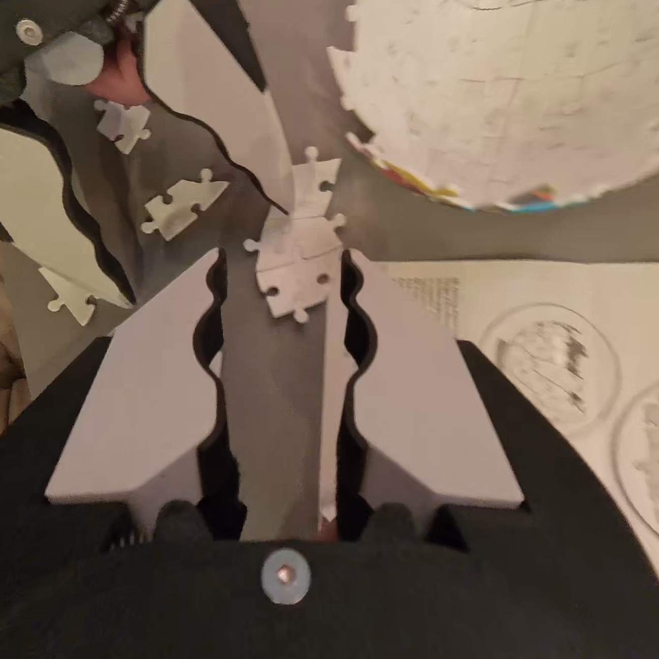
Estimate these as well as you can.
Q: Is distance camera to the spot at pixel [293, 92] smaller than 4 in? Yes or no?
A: No
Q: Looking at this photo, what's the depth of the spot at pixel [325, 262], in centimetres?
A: 18.7
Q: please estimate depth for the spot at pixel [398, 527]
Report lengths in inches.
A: 2.4
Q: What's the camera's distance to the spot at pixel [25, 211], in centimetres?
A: 12.7
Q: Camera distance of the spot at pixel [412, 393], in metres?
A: 0.084
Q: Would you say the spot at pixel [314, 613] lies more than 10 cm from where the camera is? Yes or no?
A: No
